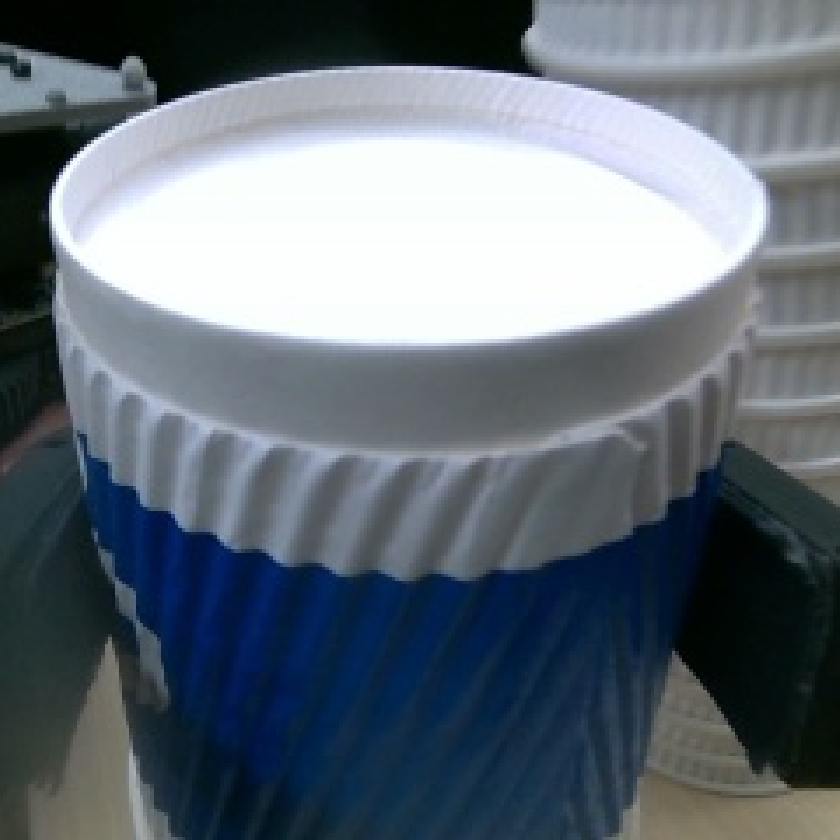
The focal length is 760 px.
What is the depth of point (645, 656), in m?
0.068
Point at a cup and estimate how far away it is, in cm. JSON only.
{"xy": [397, 526], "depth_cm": 5.3}
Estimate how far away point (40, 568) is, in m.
0.068
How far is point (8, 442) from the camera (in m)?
0.187
